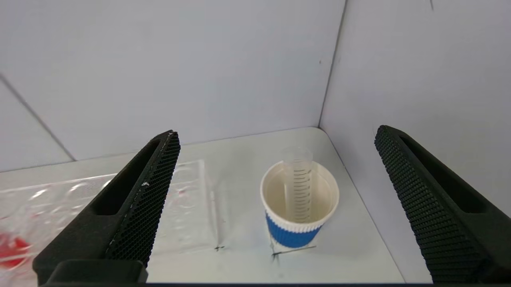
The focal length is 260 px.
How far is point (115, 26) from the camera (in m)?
0.28
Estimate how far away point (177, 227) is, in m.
0.32
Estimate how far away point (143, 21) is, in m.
0.28
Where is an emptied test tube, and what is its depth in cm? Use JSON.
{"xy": [295, 191], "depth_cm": 27.1}
